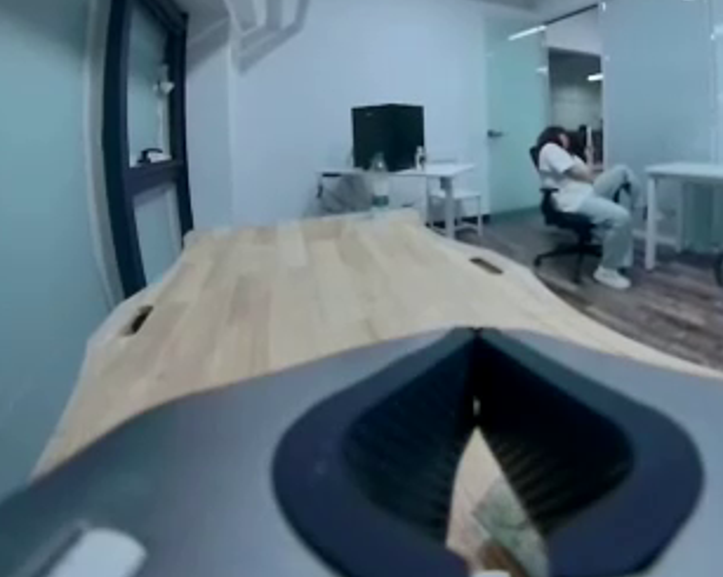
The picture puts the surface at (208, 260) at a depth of 0.95 m.
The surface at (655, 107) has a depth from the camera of 2.05 m.
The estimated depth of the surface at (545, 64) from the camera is 3.19 m.
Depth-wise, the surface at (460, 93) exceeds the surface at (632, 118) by 0.86 m.
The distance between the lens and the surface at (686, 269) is 1.98 m.
